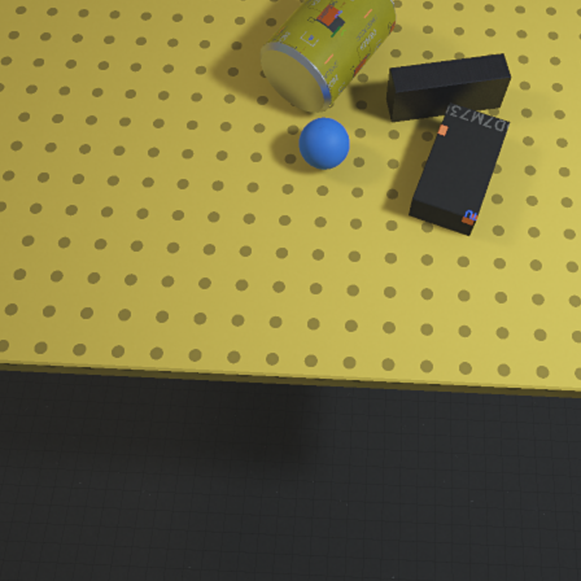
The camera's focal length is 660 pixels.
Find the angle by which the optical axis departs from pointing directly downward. ~21°.
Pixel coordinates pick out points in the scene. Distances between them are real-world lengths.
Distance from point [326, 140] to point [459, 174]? ~11 centimeters.
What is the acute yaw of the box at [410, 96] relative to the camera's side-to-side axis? ~8°.
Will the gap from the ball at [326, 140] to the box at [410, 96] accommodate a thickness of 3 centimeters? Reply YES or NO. YES.
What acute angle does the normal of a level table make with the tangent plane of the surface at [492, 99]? ~0°.
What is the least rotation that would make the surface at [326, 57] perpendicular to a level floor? ~51°.
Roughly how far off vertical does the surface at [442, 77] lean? ~90°.
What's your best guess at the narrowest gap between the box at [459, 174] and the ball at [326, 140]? ~7 centimeters.
